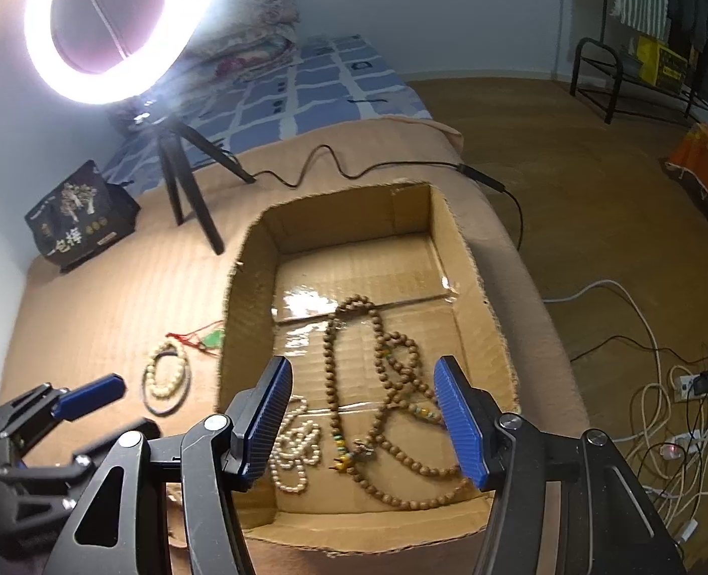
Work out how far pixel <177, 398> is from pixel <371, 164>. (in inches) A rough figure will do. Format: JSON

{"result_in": 14}

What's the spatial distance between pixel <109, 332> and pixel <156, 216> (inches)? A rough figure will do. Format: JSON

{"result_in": 8}

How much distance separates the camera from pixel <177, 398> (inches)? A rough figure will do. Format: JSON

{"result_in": 10}

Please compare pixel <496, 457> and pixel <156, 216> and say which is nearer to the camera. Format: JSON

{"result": "pixel <496, 457>"}

